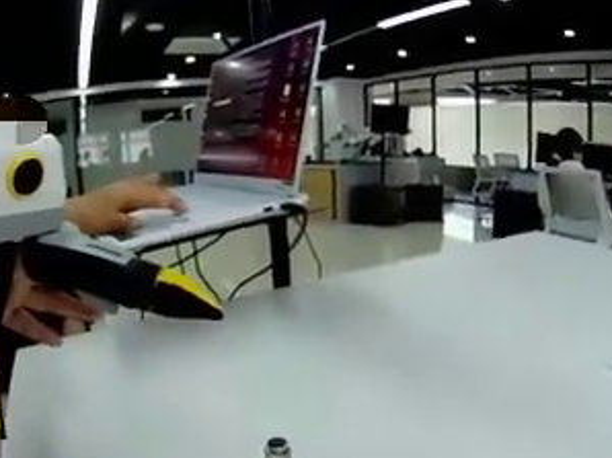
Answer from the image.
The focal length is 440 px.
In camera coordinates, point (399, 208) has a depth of 5.28 m.
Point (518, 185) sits 4.78 m from the camera.
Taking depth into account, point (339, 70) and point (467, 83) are 1.88 m apart.
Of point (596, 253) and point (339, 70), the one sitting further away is point (339, 70).
